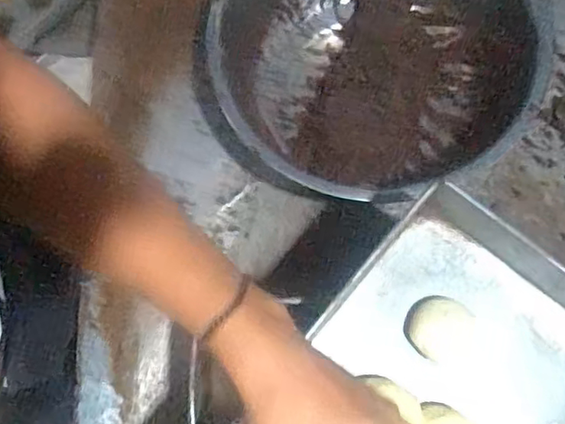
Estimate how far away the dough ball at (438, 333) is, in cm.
51.6
